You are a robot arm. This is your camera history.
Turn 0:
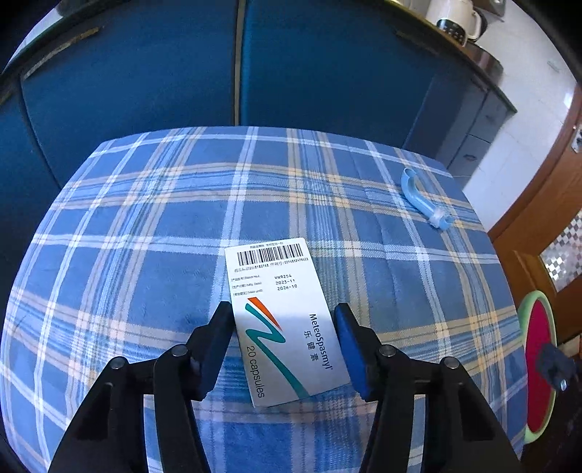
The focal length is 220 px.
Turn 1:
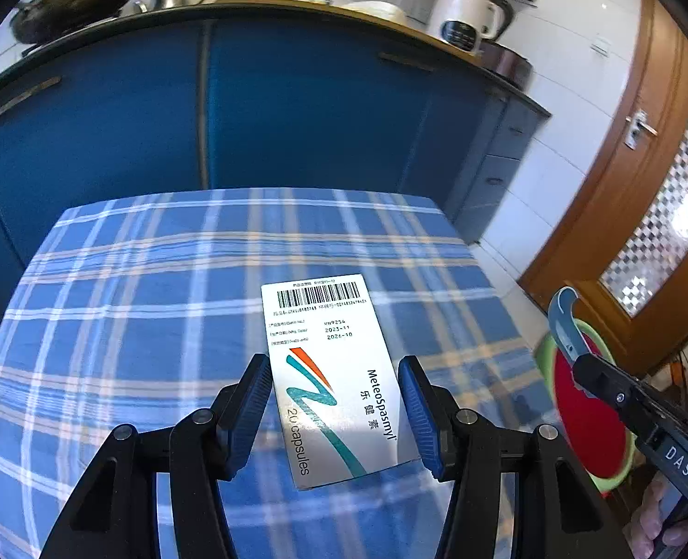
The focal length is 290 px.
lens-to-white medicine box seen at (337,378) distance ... 10.5 centimetres
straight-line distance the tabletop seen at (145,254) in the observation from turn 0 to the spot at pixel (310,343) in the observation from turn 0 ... 12.6 centimetres
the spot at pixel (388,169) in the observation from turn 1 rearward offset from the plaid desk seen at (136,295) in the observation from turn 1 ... 43.9 centimetres
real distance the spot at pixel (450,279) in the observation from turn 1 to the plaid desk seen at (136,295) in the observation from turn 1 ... 30.4 centimetres
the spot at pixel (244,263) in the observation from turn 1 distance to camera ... 24.2 centimetres
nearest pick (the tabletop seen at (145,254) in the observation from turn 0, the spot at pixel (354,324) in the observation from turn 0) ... the spot at pixel (354,324) in the observation from turn 0
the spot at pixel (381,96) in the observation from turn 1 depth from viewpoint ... 46.8 centimetres
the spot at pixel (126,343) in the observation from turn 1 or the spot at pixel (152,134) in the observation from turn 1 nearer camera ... the spot at pixel (126,343) in the observation from turn 1
